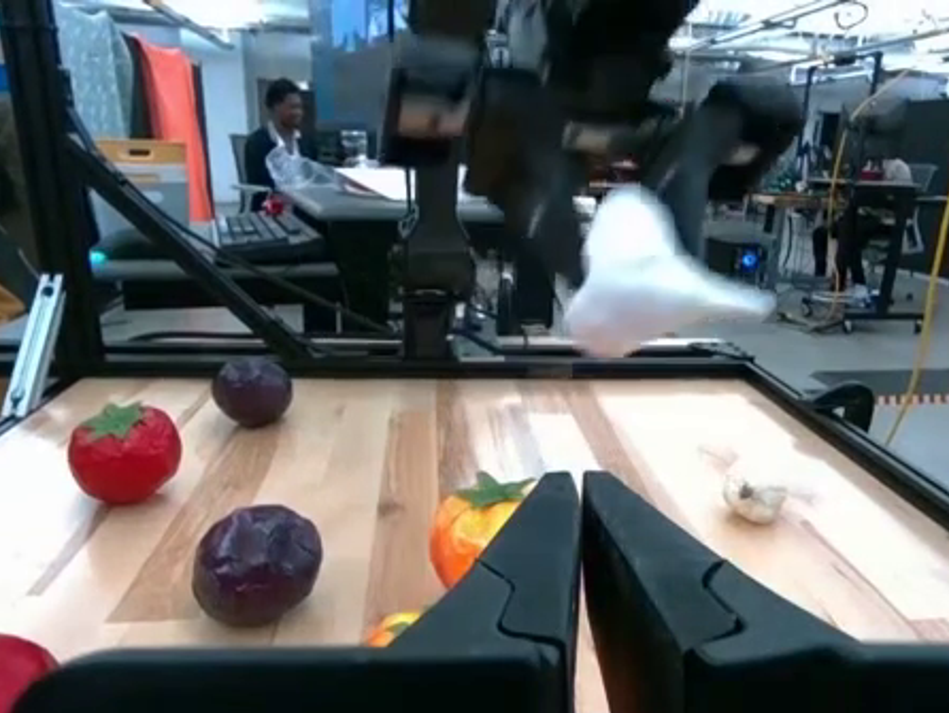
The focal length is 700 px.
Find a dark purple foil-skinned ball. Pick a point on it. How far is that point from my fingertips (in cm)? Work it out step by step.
Where the fingertips would meet: at (580, 508), depth ≈ 10.9 cm
Dark purple foil-skinned ball: at (260, 552), depth ≈ 35.9 cm
Ahead = object depth − fingertip depth = 35.9 − 10.9 = 25.0 cm
Right of the fingertips ≈ -14.2 cm
Down from the fingertips ≈ 6.6 cm
Straight-line distance = √(ahead² + right² + down²) = √(25.0² + (-14.2)² + 6.6²) = 29.5 cm
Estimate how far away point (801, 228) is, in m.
5.204
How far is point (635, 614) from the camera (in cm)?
7.4
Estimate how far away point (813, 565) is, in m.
0.433
